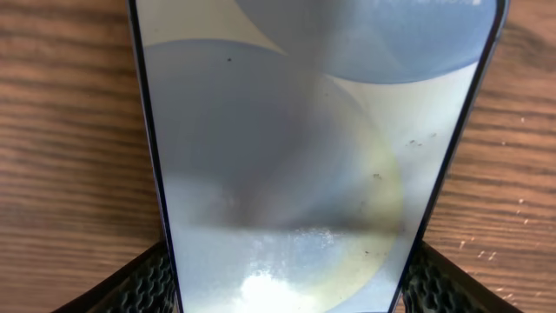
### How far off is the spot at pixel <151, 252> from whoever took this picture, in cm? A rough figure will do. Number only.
8

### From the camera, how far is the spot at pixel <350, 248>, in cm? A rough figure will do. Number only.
9

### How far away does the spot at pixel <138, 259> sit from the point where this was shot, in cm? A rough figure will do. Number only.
8

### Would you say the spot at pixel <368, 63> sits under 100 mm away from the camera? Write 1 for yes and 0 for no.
1

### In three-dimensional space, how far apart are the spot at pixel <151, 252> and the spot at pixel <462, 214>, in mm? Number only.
96

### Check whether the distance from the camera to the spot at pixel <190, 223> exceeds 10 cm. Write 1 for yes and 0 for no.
0

